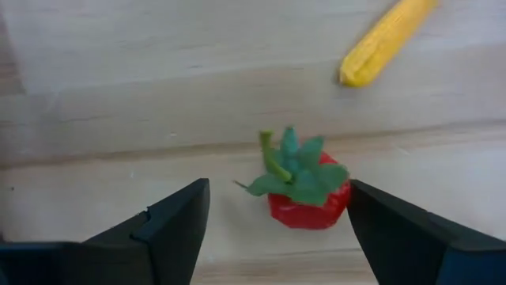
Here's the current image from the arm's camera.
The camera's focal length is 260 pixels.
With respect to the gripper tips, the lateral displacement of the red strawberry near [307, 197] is 9 millimeters right.
